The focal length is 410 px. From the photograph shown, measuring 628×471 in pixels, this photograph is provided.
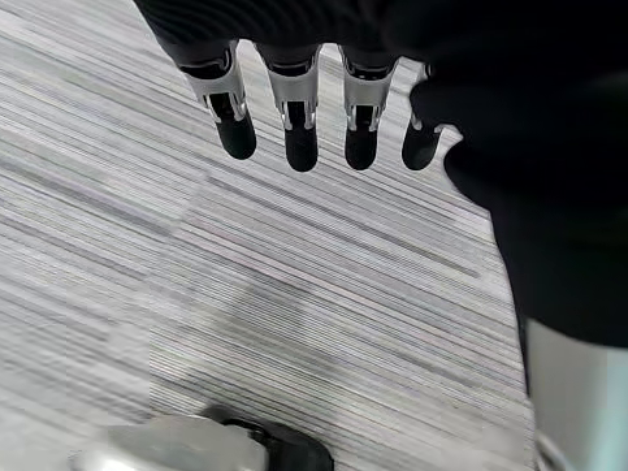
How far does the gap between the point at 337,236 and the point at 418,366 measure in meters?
0.188

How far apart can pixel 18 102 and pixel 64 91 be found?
0.175ft

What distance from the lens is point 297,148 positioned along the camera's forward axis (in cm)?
19.1

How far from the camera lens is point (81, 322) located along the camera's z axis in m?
0.455

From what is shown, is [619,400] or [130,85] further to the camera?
[130,85]

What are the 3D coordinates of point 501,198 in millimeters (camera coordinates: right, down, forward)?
(24, -5, 51)

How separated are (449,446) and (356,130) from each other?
1.429 feet

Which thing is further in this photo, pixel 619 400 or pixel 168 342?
pixel 168 342

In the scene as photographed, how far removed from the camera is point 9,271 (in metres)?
0.461

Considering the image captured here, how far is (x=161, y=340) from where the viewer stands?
0.459m

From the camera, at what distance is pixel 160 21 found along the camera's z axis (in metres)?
0.071

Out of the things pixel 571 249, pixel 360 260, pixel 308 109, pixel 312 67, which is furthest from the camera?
pixel 360 260

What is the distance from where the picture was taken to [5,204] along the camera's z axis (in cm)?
48.1

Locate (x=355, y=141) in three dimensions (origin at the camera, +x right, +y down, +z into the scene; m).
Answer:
(0.019, -0.043, 0.184)

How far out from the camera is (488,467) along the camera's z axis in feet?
1.532

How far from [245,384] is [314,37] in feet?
1.464

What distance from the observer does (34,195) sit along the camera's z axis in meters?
0.488

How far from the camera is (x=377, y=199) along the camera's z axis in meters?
0.543

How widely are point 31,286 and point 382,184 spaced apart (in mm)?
436

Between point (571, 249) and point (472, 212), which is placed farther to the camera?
point (472, 212)

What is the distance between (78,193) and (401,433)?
0.475m

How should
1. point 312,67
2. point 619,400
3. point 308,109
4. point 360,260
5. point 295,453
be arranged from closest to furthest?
point 619,400 → point 312,67 → point 308,109 → point 295,453 → point 360,260

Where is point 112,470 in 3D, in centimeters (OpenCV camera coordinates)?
(-10.6, 12.4, 21.6)
